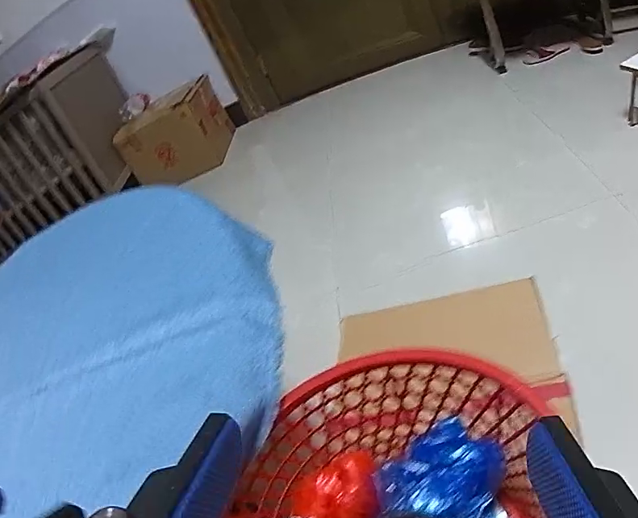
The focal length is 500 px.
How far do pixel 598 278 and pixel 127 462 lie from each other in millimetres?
1003

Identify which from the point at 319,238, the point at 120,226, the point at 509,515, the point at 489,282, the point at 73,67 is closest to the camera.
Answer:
the point at 509,515

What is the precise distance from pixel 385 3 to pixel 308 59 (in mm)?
503

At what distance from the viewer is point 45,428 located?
15.03 inches

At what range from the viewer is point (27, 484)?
0.34m

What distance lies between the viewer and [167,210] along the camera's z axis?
60.5cm

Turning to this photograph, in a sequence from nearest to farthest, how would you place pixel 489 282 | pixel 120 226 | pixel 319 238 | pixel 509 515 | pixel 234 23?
1. pixel 509 515
2. pixel 120 226
3. pixel 489 282
4. pixel 319 238
5. pixel 234 23

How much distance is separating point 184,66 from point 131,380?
2429mm

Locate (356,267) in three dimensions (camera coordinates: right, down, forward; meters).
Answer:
(0.103, 0.024, 1.349)

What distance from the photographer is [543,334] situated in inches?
17.69

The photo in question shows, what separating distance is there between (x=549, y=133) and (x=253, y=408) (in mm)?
1491

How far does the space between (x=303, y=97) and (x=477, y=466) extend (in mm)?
2559

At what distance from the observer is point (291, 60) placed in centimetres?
249.6

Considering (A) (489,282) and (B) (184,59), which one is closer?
(A) (489,282)

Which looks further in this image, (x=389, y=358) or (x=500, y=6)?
(x=500, y=6)

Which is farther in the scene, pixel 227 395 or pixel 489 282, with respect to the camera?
pixel 489 282

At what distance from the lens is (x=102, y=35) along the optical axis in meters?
2.25

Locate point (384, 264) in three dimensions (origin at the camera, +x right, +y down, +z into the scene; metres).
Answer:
(0.174, 0.015, 1.314)

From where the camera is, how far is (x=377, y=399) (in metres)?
0.35

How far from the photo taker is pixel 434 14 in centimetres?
233.0

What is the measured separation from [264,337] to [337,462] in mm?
101

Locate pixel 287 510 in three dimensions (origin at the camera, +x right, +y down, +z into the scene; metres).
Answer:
(-0.027, 0.180, 0.325)

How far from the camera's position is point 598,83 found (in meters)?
1.59
